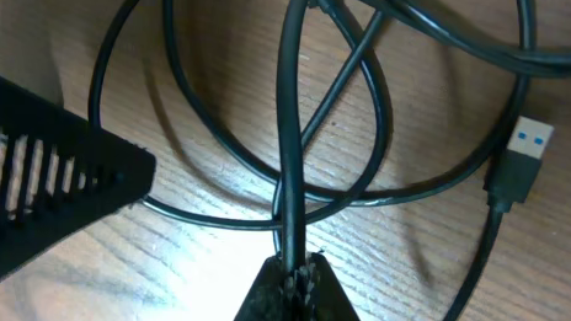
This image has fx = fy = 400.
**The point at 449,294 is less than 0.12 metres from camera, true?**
no

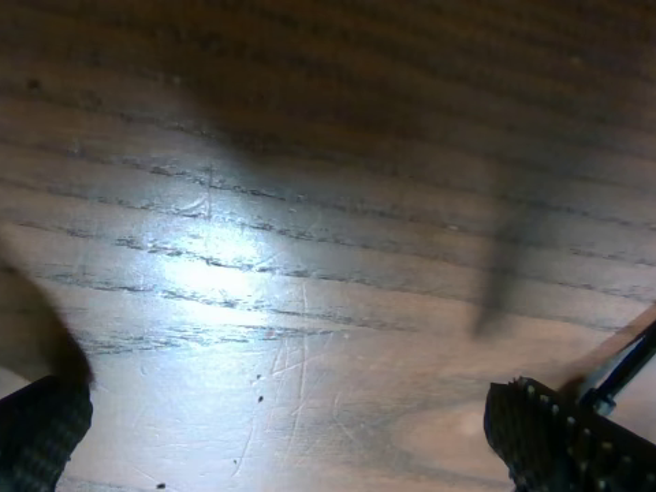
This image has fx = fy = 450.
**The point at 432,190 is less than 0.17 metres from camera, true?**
yes

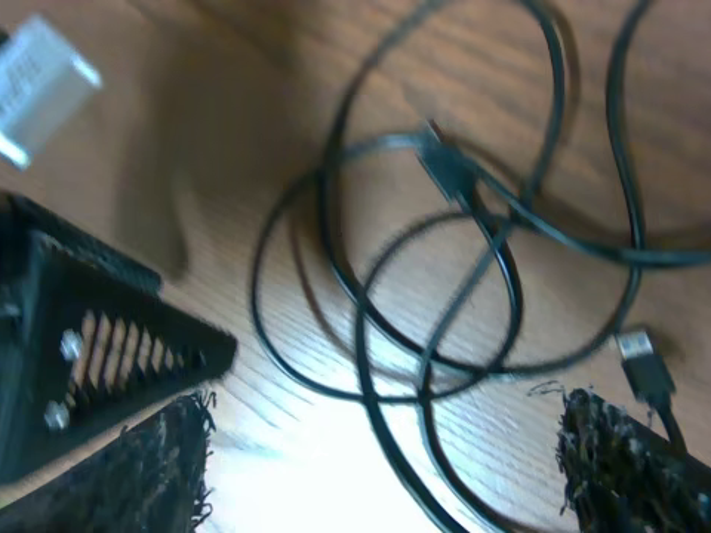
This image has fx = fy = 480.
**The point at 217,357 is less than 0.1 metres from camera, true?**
no

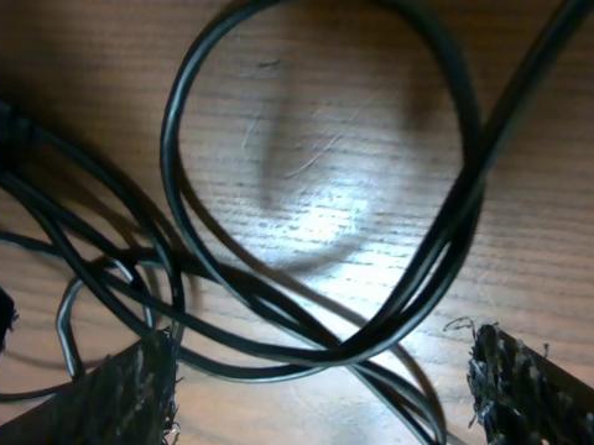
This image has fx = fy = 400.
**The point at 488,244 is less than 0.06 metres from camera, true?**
no

